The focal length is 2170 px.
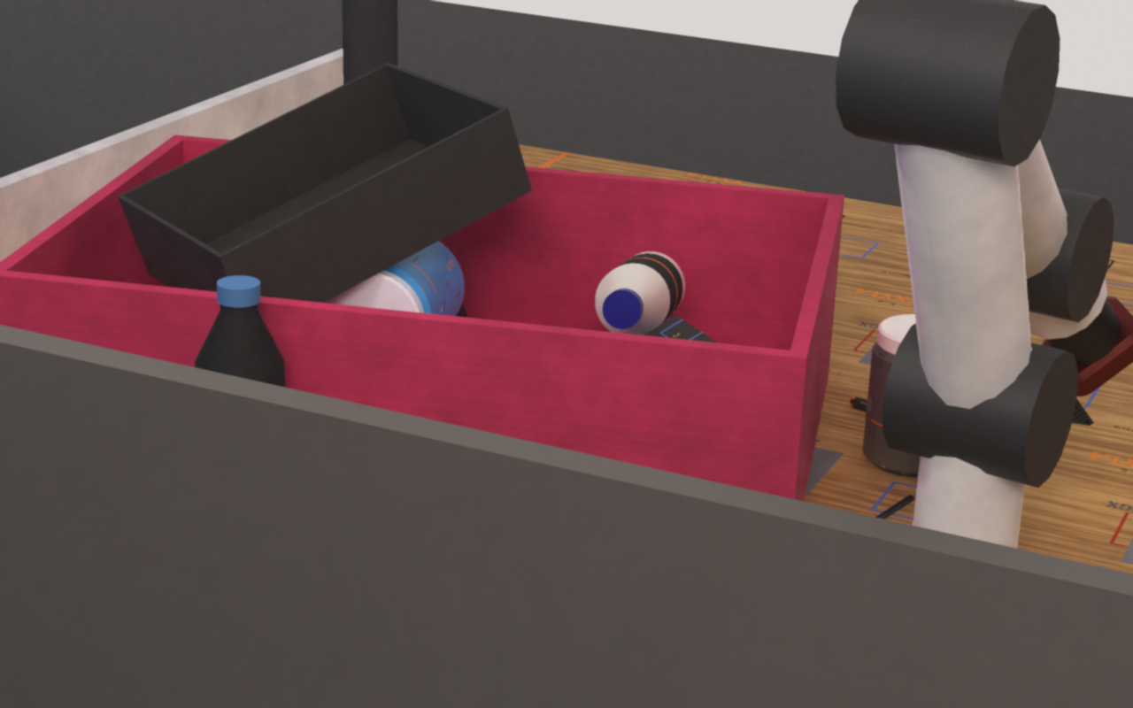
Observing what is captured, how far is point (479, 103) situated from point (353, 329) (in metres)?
0.252

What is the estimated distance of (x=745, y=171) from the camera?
5030 mm

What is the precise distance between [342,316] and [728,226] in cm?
45.3

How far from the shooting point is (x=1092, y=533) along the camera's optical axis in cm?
164.5

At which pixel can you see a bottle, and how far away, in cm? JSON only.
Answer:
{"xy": [640, 294], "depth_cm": 167.0}

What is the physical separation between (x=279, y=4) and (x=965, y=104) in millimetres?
5532

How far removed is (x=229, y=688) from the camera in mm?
1098

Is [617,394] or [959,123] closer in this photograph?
[959,123]

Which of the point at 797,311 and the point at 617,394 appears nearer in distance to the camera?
the point at 617,394

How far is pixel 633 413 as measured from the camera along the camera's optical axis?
1.528 meters

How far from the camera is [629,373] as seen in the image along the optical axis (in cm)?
151.8

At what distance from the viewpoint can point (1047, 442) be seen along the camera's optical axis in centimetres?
135.3

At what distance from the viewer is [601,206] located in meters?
1.889

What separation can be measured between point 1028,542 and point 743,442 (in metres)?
0.257

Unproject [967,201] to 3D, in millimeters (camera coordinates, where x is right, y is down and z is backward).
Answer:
(225, -86, -1220)

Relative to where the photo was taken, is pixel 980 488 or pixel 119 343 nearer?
pixel 980 488

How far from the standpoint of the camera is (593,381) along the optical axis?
5.004 feet

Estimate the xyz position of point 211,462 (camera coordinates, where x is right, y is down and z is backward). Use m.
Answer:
(-0.172, 0.053, -1.057)
